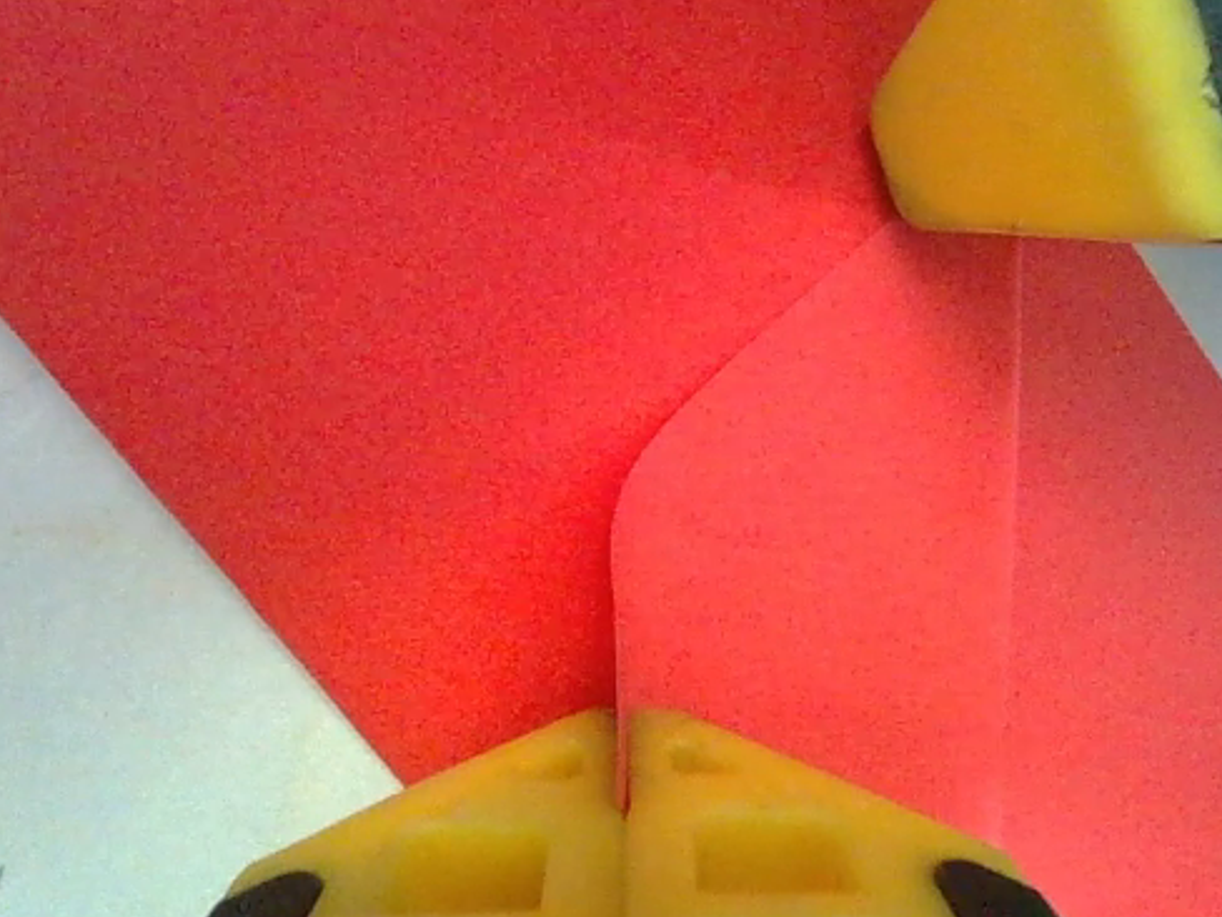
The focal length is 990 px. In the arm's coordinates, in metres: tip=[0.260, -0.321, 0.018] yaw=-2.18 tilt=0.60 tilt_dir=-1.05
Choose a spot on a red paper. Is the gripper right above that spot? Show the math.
Red paper: at (379, 141)
Spot straight below the gripper: (623, 758)
Offset right in the image ≈ -0.024 m
Offset up in the image ≈ 0.059 m
Image right, in the arm's axes = (cos(yaw), sin(yaw)) = (cos(-2.18), sin(-2.18)) = (-0.572, -0.820)
Image up, in the arm's axes = (-sin(yaw), cos(yaw)) = (0.820, -0.572)
Move = offset right × image right + offset up × image up = -0.024 × (-0.572, -0.820) + 0.059 × (0.820, -0.572) = (0.062, -0.014) m
New position = tip + move = (0.260, -0.321) + (0.062, -0.014) = (0.322, -0.335) m
Length of the move = √(0.062² + (-0.014)²) = 0.064 m
Lined up (within 0.02 m)? 0.064 ≥ 0.02, so no
